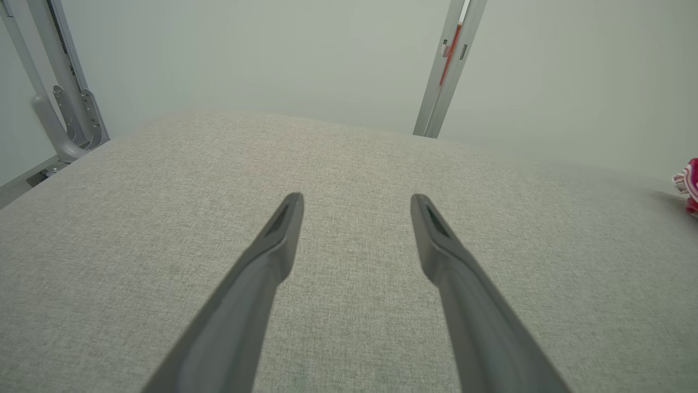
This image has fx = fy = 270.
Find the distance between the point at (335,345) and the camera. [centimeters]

16.9cm, roughly.

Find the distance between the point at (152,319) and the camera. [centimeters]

16.5cm, roughly.

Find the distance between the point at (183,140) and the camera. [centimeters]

34.3cm, roughly.

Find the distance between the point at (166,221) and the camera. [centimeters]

22.5cm, roughly.

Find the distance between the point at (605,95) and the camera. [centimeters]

68.5cm, roughly.

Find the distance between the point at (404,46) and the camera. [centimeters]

65.1cm, roughly.

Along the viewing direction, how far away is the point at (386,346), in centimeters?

Approximately 17.2cm.

